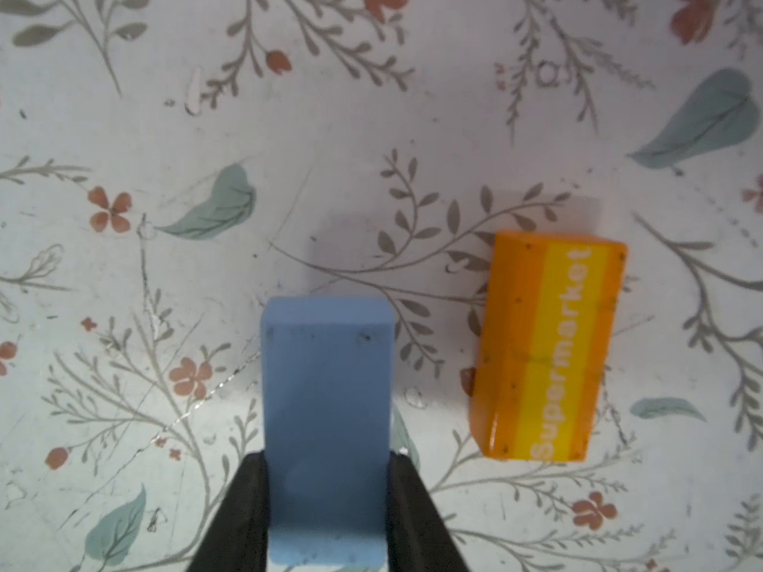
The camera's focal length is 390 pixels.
Give me the range from the camera to the blue block @ (326, 336). A rough figure will do. Reply in plain English. Answer: Relative to the camera, the blue block @ (326, 336) sits at a depth of 0.08 m.
Guess the length of the orange block @ (554, 285). A rough figure will do. Reply in plain English. Answer: The object referred to as the orange block @ (554, 285) is roughly 0.06 m long.
